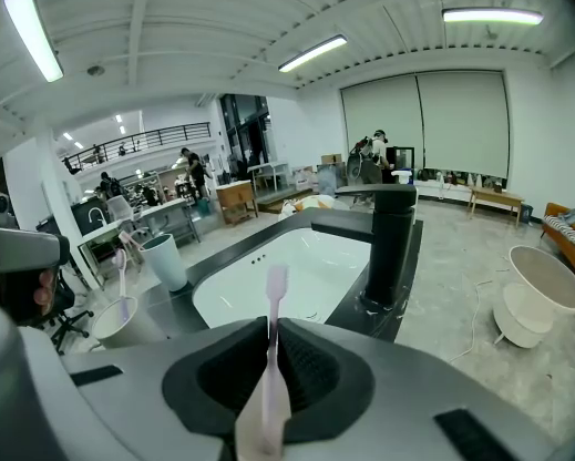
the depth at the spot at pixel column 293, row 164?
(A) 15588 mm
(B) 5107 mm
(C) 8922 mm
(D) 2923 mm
(B)
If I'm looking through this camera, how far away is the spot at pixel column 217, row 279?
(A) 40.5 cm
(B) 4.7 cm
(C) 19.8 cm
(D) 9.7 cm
(A)
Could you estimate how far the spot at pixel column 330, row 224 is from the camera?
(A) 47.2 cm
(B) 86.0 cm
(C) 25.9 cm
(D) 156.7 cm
(C)
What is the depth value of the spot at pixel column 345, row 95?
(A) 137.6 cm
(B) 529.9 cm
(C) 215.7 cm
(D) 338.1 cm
(D)
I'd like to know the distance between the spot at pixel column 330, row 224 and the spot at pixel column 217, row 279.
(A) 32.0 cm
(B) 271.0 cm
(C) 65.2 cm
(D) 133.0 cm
(A)
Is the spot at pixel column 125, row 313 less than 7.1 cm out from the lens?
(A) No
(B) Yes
(A)
